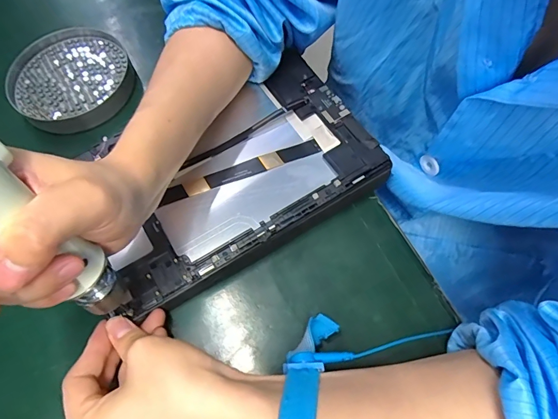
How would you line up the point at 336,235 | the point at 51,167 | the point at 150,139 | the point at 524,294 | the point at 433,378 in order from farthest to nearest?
the point at 524,294 > the point at 336,235 > the point at 150,139 > the point at 433,378 > the point at 51,167

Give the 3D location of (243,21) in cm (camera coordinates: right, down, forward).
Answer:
(-2.7, -14.5, 30.4)

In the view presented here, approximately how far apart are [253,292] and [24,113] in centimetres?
27.4

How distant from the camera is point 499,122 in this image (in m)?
0.233

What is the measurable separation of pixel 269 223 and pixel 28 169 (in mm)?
161

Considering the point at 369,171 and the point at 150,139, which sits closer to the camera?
the point at 150,139

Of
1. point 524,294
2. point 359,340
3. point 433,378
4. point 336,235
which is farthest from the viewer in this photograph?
point 524,294

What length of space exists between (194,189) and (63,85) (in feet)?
0.618

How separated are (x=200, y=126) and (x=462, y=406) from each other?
9.62 inches

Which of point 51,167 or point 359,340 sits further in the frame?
point 359,340

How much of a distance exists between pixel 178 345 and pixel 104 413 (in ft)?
0.163

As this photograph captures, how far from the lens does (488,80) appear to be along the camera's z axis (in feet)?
0.736

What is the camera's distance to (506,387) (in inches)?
7.89

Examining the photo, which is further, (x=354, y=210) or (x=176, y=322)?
(x=354, y=210)

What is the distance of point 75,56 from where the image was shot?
401 millimetres

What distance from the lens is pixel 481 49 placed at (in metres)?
0.215

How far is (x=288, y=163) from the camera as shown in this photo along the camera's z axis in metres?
0.320

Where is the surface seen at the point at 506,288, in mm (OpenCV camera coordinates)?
(235, 82, 408)

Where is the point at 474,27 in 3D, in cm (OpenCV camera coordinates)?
(10.4, -9.6, 20.9)

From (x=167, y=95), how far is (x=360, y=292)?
0.658 ft

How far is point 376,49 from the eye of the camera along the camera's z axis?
32.0 cm

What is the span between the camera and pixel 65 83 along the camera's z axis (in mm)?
386

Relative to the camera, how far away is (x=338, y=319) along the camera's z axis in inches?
11.58
